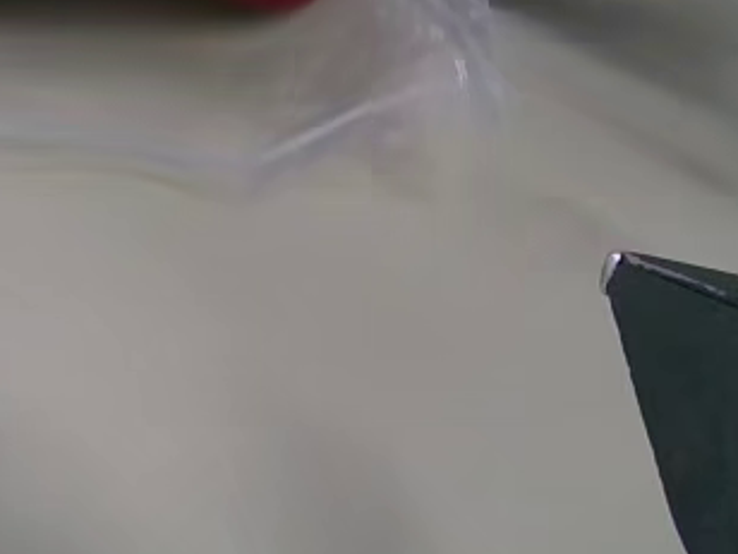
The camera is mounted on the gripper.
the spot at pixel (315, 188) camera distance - 208 mm
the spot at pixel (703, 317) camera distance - 90 mm
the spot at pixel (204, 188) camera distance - 200 mm
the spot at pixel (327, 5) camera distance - 243 mm
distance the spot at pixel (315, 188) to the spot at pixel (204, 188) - 24 mm
